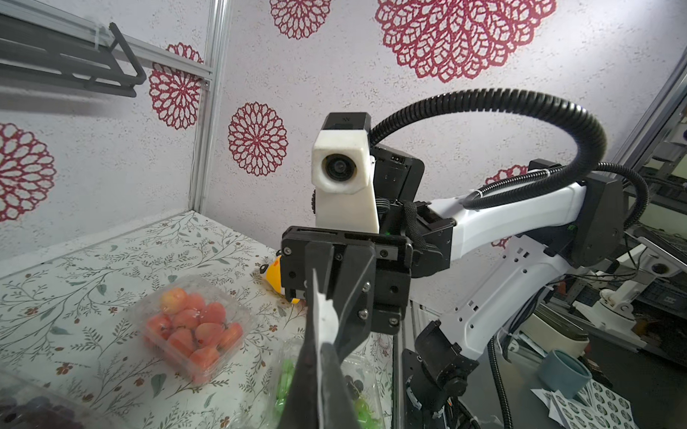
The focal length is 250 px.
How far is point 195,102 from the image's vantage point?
0.71 metres

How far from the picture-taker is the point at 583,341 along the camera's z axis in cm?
72.9

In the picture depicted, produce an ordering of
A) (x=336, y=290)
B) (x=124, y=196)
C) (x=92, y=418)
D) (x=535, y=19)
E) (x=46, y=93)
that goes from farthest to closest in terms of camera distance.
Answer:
(x=124, y=196)
(x=535, y=19)
(x=46, y=93)
(x=92, y=418)
(x=336, y=290)

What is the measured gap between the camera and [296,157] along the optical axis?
2.428ft

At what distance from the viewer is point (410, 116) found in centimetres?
14.4

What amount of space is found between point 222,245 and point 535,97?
0.73 metres

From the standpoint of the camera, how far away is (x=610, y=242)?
1.089 feet

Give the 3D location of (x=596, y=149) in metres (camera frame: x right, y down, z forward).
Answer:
(0.129, -0.031, 0.140)

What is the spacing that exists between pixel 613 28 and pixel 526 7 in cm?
15.7

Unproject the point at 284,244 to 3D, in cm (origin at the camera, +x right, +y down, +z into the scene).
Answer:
(-4.1, 1.9, 16.7)

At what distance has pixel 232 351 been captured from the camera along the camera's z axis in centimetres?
39.1

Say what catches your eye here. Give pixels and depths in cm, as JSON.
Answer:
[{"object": "strawberry box", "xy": [193, 326], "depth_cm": 39.0}]

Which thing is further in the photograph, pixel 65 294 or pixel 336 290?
pixel 65 294

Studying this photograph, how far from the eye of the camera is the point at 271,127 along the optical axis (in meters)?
0.73

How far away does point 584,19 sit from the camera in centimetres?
52.8

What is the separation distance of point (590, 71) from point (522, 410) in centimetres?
66.5

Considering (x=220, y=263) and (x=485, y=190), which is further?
(x=220, y=263)

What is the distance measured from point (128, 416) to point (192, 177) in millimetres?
641
